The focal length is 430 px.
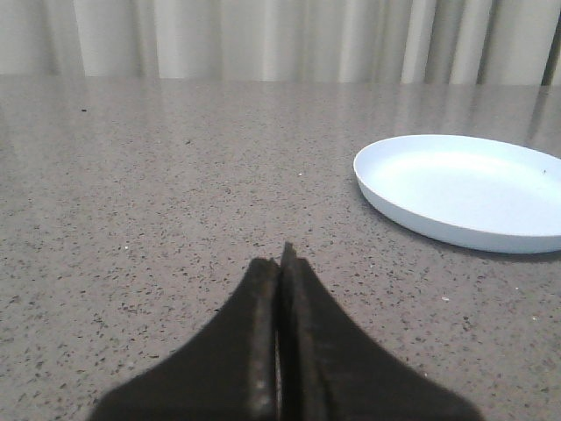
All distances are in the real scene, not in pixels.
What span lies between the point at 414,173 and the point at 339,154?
0.076 m

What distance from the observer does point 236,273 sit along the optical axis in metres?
0.250

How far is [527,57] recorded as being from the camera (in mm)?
728

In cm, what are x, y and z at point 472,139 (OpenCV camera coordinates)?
(18.3, -4.9, 41.5)

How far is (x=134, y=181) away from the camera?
1.179 ft

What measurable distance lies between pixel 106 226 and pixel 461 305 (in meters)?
0.227

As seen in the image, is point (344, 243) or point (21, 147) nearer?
point (344, 243)

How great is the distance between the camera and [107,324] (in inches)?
8.33

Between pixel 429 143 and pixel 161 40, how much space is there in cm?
49.6

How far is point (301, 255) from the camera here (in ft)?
0.877

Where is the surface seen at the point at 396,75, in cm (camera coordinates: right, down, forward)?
(20.0, -20.0, 74.9)

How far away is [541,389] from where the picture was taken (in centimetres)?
18.3

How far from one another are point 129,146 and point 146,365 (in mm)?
291

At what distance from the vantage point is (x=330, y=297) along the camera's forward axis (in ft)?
0.315

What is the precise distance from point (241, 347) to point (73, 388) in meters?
0.143

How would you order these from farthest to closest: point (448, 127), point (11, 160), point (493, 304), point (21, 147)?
point (448, 127), point (21, 147), point (11, 160), point (493, 304)

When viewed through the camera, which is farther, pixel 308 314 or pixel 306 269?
pixel 306 269

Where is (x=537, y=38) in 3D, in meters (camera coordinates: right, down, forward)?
(0.421, -0.251, 0.711)

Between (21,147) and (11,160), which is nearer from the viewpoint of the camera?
(11,160)

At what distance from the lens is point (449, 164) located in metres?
0.407

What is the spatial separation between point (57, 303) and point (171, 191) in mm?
136

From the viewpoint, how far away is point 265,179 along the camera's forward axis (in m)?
0.369

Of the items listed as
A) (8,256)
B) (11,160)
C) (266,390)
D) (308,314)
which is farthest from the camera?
(11,160)
